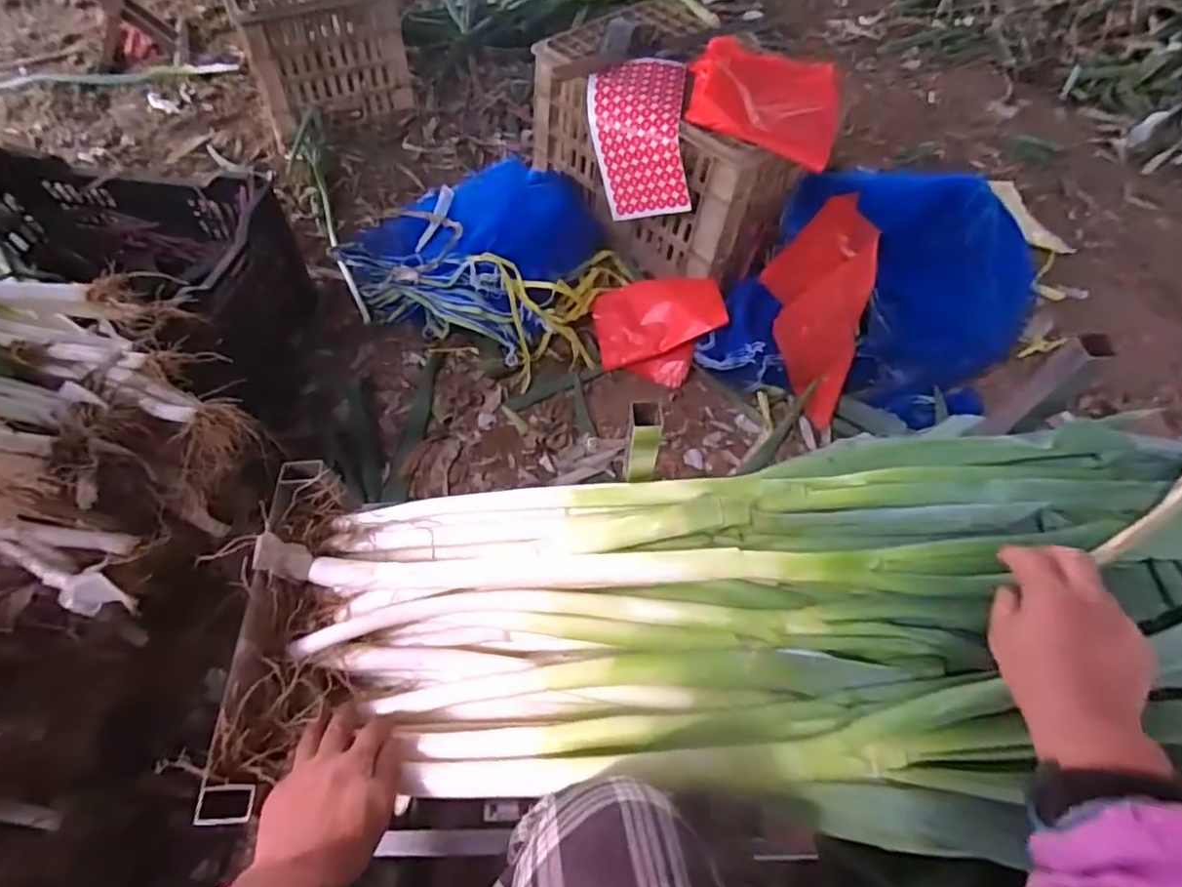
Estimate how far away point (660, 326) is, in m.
1.012
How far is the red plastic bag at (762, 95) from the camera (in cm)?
101.4
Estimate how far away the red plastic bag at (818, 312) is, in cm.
98.4
